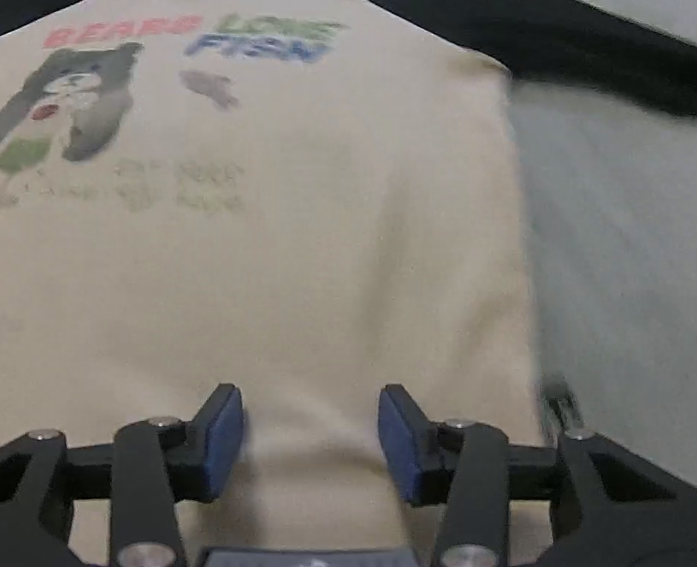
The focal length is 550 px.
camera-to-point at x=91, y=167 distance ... 0.22 m.
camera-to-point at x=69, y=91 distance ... 0.26 m.
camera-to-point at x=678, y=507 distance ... 0.07 m.
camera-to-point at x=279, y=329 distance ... 0.18 m.
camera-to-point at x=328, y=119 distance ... 0.24 m.
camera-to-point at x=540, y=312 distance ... 0.18 m.
